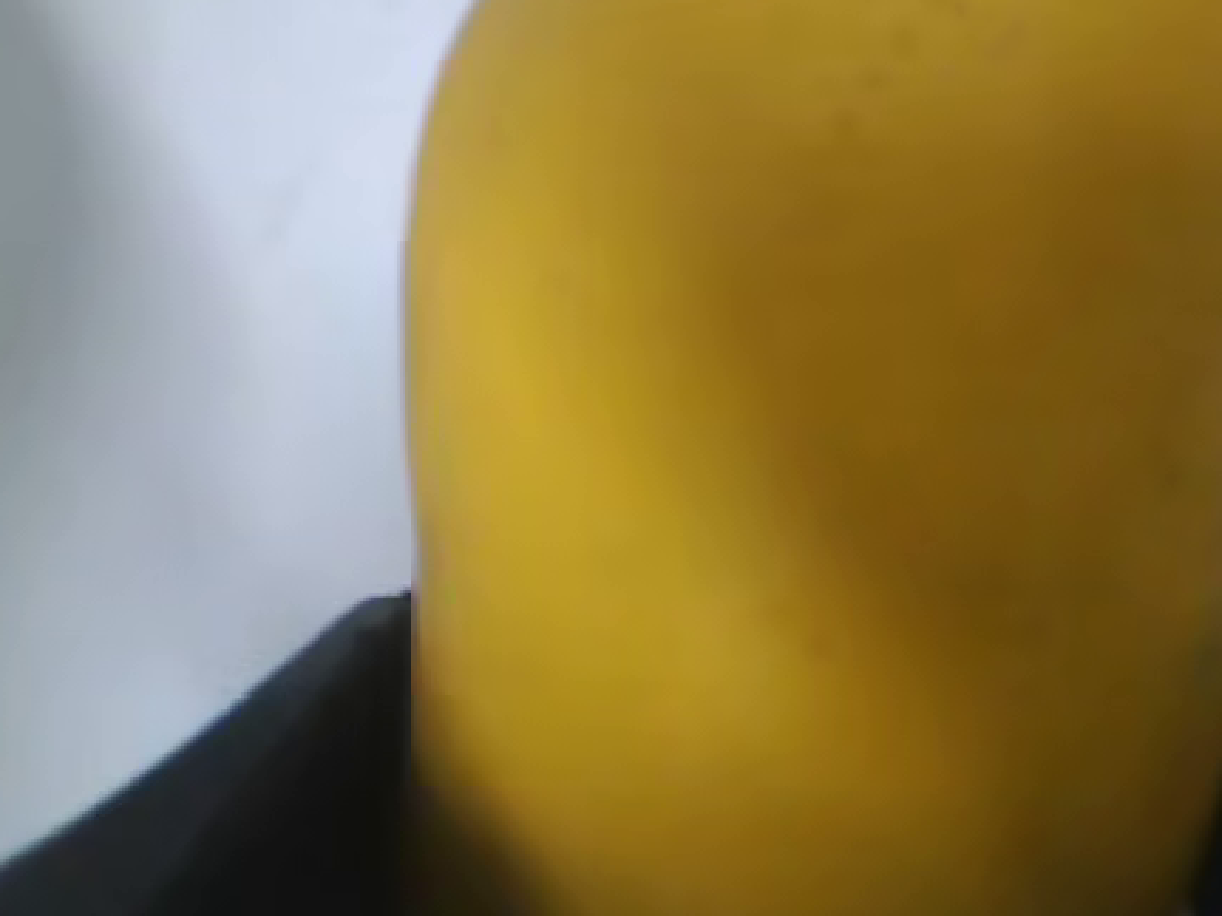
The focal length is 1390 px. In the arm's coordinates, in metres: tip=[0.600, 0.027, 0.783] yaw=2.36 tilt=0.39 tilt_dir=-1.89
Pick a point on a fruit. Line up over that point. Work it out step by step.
Fruit: at (832, 835)
Spot straight below the gripper: (806, 738)
Error right in the image ≈ 0.009 m
Error up in the image ≈ 0.010 m, after correcting for the viewing angle (in raw pixels, the point is below the landing spot)
Image right, in the arm's axes = (cos(yaw), sin(yaw)) = (cos(2.36), sin(2.36)) = (-0.710, 0.704)
Image up, in the arm's axes = (-sin(yaw), cos(yaw)) = (-0.704, -0.710)
Move = error right × image right + error up × image up = 0.009 × (-0.710, 0.704) + 0.010 × (-0.704, -0.710) = (-0.013, -0.001) m
Target = tip + move = (0.600, 0.027) + (-0.013, -0.001) = (0.587, 0.026) m
Length of the move = √((-0.013)² + (-0.001)²) = 0.013 m
Lined up already (within 0.02 m)? 0.013 < 0.02, so yes
